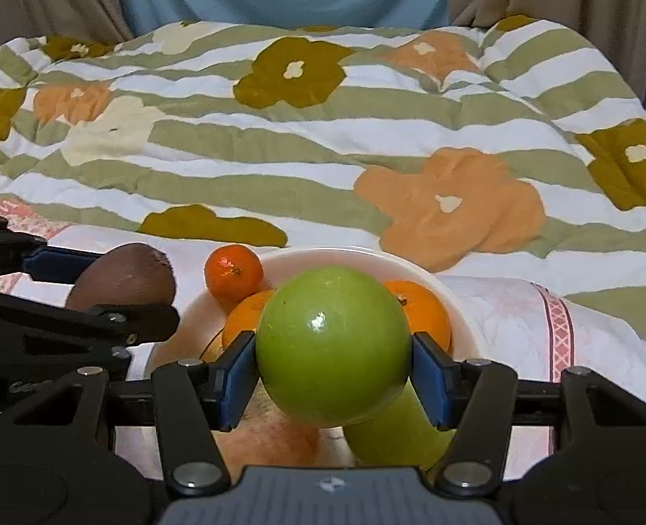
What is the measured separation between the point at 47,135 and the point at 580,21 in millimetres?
1402

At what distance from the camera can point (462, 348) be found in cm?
25.7

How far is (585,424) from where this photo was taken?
0.07 m

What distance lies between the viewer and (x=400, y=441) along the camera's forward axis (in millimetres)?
204

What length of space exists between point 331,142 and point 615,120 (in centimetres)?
55.0

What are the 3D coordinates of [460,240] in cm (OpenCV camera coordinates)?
(18.4, -2.8, 59.7)

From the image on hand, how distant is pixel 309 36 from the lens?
968 millimetres

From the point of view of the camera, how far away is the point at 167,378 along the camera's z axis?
0.302 feet

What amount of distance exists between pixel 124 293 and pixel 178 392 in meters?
0.13

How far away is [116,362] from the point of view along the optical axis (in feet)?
0.47

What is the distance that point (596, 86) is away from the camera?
2.508 feet

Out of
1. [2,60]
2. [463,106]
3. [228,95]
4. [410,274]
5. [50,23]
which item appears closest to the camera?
[410,274]

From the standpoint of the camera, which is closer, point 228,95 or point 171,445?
point 171,445

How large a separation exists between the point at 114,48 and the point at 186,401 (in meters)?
1.61

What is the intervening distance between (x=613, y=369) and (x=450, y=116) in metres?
0.59

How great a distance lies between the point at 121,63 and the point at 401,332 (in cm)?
134.4

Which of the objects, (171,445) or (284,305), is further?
(284,305)

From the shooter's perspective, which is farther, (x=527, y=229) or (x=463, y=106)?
(x=463, y=106)

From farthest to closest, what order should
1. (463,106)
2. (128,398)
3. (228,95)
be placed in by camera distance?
(228,95), (463,106), (128,398)

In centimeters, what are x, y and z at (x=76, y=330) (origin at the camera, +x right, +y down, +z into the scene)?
(-9.1, 2.6, 15.1)

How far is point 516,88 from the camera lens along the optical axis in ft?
2.89

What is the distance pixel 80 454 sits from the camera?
0.06m

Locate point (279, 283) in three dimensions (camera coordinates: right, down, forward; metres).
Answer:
(-0.029, 0.014, 0.314)
